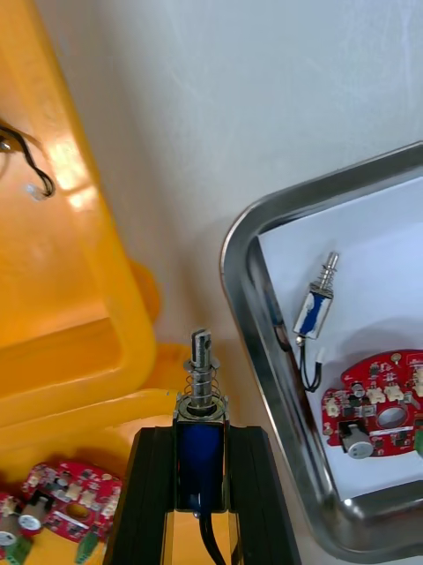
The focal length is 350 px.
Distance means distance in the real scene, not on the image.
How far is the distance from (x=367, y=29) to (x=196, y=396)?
0.664ft

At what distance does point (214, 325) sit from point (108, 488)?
0.137m

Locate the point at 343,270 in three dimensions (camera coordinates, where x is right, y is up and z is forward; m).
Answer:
(0.085, 0.002, 0.209)

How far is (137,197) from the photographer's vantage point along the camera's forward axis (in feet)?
0.666

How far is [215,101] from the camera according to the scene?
0.189 m

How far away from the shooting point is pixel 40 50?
130 millimetres

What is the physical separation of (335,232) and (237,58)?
11.0 cm

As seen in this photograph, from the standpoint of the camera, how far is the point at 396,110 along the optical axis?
0.189 meters

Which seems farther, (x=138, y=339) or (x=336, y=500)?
(x=336, y=500)

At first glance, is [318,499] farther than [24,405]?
Yes

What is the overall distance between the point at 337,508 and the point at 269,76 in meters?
0.289

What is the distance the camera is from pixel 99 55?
18.5cm

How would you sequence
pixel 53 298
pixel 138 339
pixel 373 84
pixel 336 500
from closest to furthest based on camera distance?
1. pixel 138 339
2. pixel 373 84
3. pixel 53 298
4. pixel 336 500

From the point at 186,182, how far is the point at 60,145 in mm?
78

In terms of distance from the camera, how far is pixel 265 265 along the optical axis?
0.684 feet

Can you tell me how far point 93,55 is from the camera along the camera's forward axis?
185 mm

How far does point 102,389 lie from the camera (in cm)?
16.1

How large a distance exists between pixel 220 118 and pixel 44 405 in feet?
0.569

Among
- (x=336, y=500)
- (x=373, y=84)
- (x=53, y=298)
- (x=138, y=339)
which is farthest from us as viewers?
(x=336, y=500)

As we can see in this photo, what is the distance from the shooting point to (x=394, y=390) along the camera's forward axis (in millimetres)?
214

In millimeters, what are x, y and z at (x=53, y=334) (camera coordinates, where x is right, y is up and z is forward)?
(-97, -39, 223)

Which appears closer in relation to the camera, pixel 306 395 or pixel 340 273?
pixel 340 273

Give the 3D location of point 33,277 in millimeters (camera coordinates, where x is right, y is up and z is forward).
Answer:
(-105, -2, 215)
